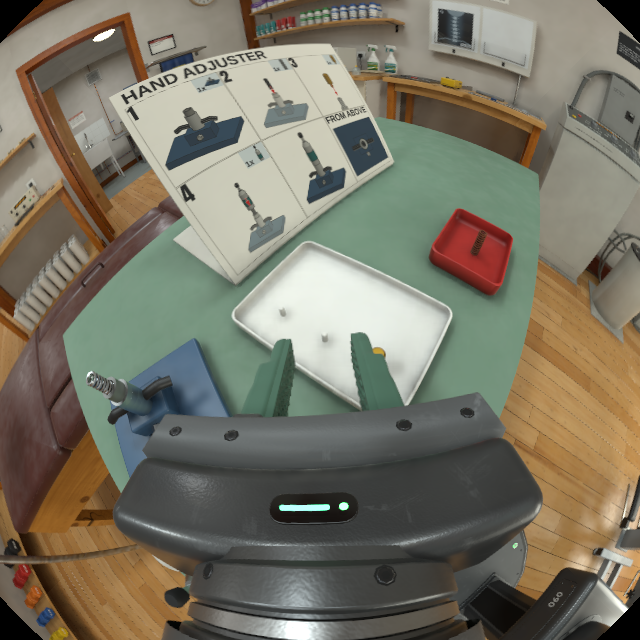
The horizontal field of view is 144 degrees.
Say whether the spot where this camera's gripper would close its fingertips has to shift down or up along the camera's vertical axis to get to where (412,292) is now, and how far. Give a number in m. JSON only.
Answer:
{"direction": "up", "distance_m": 0.049}

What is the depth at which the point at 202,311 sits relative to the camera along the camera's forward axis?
28.9 cm

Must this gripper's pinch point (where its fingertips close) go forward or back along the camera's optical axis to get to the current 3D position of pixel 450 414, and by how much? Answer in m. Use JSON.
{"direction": "back", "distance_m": 0.097}

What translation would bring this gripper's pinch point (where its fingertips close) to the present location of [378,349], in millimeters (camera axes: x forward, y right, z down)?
(42, 47, 5)

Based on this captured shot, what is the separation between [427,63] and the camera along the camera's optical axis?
1097 mm

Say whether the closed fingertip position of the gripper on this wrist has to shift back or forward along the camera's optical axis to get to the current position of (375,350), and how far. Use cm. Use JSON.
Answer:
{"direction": "forward", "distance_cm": 4.2}

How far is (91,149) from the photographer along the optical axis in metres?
2.258

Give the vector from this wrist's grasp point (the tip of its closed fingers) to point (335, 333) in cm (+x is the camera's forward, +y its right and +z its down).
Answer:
(9.2, 1.4, -0.5)

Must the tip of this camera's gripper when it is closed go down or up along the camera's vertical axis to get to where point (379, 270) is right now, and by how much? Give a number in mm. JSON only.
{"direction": "up", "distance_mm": 79}

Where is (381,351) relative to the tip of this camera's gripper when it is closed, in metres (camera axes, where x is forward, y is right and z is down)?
(0.041, 0.049, 0.007)

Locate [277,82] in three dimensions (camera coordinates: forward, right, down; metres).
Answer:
(0.261, -0.064, -0.357)

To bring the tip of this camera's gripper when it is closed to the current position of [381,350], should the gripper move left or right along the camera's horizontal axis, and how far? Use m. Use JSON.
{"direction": "right", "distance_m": 0.049}

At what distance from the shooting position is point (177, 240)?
1.215ft

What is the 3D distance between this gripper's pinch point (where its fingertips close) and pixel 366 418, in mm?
94

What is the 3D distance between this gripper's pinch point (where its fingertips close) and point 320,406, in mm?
83

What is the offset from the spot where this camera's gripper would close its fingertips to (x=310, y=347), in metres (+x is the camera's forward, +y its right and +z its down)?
(0.086, -0.011, 0.008)

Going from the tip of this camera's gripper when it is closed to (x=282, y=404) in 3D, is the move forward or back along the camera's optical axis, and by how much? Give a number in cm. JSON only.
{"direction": "back", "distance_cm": 5.3}
